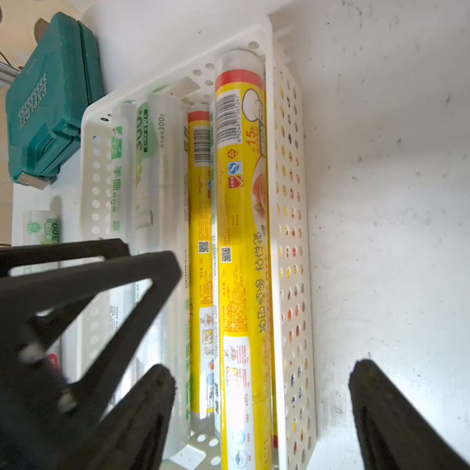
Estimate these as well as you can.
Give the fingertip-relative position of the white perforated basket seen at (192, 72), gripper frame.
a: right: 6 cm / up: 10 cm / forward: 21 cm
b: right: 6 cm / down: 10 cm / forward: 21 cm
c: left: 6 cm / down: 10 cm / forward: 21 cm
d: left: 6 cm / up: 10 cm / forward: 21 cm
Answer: d
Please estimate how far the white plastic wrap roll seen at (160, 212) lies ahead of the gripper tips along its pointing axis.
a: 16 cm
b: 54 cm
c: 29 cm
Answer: a
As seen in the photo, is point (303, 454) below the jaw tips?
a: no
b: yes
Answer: b
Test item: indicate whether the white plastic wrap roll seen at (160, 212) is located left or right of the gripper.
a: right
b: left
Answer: b
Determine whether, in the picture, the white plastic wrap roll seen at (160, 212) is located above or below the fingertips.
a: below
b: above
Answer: b
